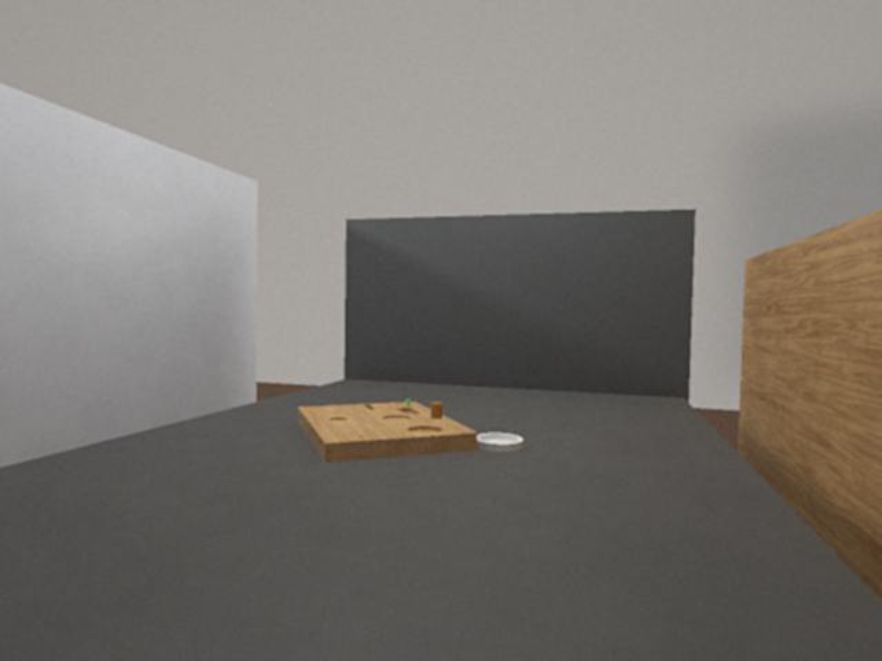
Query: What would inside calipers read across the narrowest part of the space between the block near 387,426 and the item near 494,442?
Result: 0.6 cm
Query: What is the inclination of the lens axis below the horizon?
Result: 2°
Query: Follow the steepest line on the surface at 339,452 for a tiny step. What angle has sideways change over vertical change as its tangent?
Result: 0°
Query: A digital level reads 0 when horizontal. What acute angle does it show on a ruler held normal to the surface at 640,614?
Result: 90°
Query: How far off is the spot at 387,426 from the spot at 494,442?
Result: 12.4 cm
